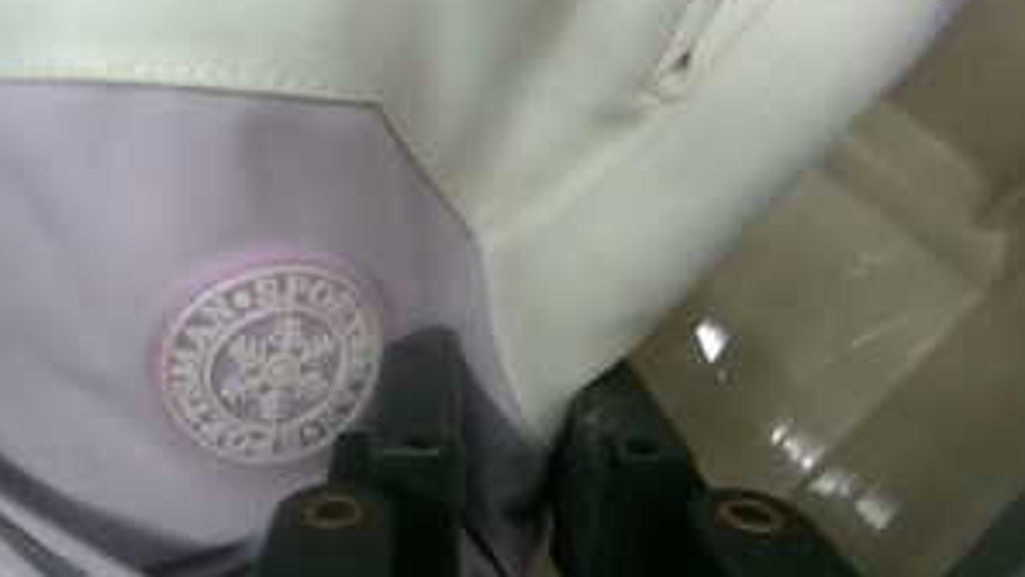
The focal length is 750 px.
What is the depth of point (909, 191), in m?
0.17
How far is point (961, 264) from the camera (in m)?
0.17
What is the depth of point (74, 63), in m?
0.07
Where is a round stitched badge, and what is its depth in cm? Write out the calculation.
Pixel: (270, 354)
Endpoints: (163, 364), (377, 364)
Span in pixels = 377 − 163 = 214 px
True span ≈ 2.4 cm
Distance from the camera = focal length × true span ÷ span in pixels = 750 × 2.4 ÷ 214 = 8.4 cm
